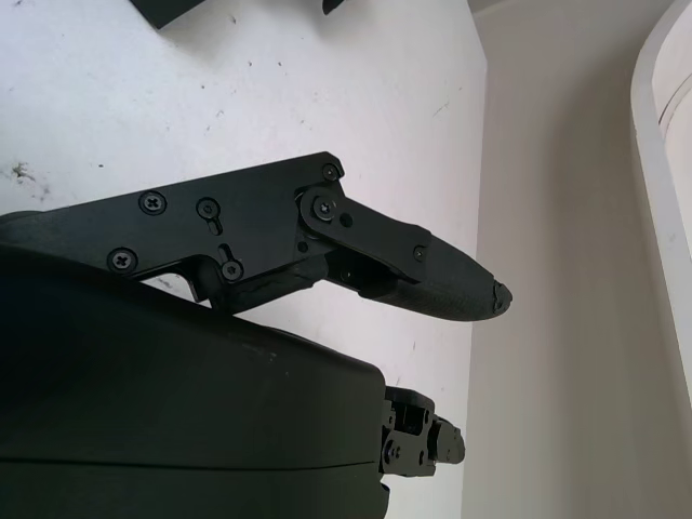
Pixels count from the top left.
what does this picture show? it's a close-up of a black mechanical hand over a white surface with small dark marks on it.
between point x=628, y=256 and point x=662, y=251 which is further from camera Point x=628, y=256.
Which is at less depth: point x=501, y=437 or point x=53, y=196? Point x=53, y=196.
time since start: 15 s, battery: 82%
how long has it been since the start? 15 seconds
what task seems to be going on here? it's not clear, since the hand isn't visibly holding anything.
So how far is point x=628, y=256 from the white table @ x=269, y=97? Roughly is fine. 765 mm.
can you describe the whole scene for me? a black robotic hand with jointed fingers and visible screws reaches in from the left over a white, slightly scuffed surface. to the right is a plain greyish area, with a white curved rim cut off at the right edge. bits of other dark objects poke in at the top.
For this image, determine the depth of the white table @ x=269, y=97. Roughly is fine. 275 mm.
